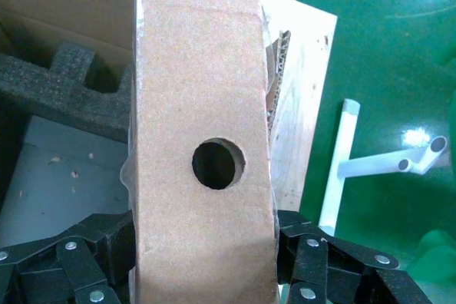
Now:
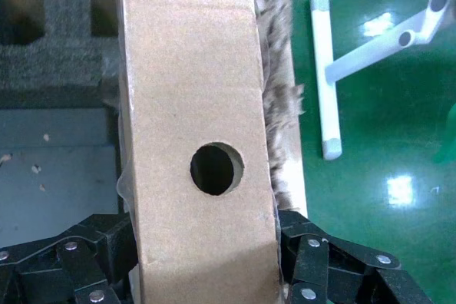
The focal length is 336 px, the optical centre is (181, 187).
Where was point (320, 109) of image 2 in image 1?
[324, 197]
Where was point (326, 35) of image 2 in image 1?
[349, 136]
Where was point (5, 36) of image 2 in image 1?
[91, 83]
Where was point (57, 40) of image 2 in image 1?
[124, 97]
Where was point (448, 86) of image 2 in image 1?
[447, 214]
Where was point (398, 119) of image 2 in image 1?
[392, 228]
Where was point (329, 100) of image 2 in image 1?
[335, 192]
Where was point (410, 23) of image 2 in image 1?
[411, 153]
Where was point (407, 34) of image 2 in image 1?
[405, 162]
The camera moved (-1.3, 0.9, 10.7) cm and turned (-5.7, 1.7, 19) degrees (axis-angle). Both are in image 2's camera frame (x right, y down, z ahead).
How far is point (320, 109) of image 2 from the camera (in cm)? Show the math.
Match in image 1: (324, 197)
Lens distortion: small
Corrected for the turn = (324, 197) rotated by (5.7, -1.7, -19) degrees = (304, 119)
Disparity in x = 304 - 320 = -16 px
Pixels from centre = 304 - 181 = 123 px
Depth = (focal length * move right - pixels from centre * move ahead) / disparity = (336 * (-1.3) - 123 * 10.7) / (-16) = (-436.8 - 1316.1) / (-16) = -1752.9 / (-16) = 109.6 cm
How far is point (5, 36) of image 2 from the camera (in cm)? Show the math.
Match in image 1: (91, 83)
Lens distortion: small
Corrected for the turn = (91, 83) rotated by (5.7, -1.7, -19) degrees = (41, 83)
Disparity in y = 83 - 36 = 47 px
Pixels from centre = 83 - 187 = -104 px
Depth = (focal length * move down - pixels from centre * move ahead) / disparity = (336 * 0.9 - (-104) * 10.7) / 47 = (302.4 - (-1112.8)) / 47 = 1415.2 / 47 = 30.1 cm
